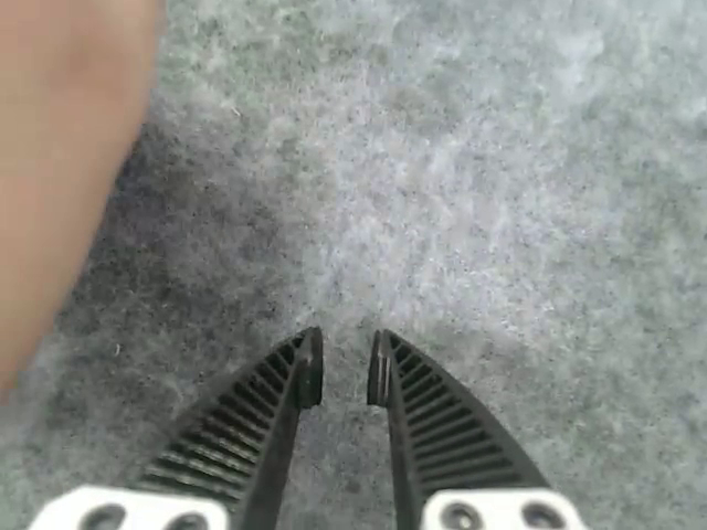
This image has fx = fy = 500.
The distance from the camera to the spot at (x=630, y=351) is 0.144 m.
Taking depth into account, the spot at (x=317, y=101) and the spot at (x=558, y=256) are 0.087 m apart.
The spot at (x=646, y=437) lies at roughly 0.140 m from the camera.
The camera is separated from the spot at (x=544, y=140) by 0.154 m.
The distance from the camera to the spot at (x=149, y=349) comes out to 0.143 m.
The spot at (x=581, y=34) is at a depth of 0.160 m.
